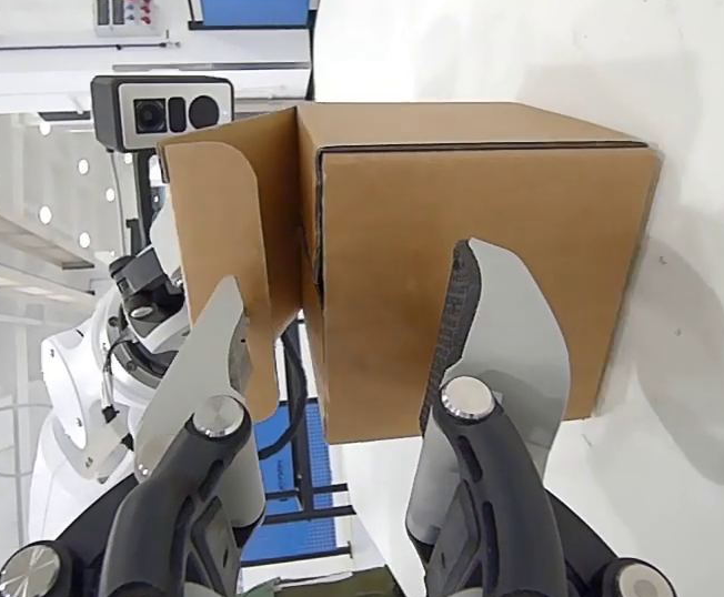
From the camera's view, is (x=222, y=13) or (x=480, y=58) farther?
(x=222, y=13)

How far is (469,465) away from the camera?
3.24 inches

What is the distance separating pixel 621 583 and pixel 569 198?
8.3 cm

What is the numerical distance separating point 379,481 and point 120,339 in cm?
28.8

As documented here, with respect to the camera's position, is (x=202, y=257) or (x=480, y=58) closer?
(x=202, y=257)

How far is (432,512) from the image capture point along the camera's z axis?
96 millimetres

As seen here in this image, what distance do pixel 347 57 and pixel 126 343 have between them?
346mm

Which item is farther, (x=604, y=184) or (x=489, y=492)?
(x=604, y=184)

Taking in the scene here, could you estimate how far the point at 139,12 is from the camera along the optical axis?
3.446 meters

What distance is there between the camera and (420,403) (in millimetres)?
146

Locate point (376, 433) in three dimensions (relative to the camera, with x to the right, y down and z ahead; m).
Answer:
(0.003, 0.037, 0.148)

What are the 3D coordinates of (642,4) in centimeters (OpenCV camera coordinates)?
(7.0, -7.4, 12.7)

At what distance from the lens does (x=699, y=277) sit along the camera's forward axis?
4.75 inches

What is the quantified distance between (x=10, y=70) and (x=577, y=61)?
4093 mm

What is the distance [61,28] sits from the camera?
10.826 ft

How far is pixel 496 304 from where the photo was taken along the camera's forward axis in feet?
0.329

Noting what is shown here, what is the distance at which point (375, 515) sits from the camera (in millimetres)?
502

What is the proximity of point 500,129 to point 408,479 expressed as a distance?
1.011 feet

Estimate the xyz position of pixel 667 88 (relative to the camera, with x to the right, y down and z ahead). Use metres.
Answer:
(0.073, -0.051, 0.123)

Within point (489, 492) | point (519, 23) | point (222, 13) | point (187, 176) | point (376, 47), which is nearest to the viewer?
point (489, 492)

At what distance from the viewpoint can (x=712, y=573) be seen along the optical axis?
12.4 centimetres

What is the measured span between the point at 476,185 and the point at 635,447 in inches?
3.50

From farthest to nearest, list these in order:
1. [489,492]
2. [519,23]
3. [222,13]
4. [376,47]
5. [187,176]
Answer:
[222,13]
[376,47]
[519,23]
[187,176]
[489,492]
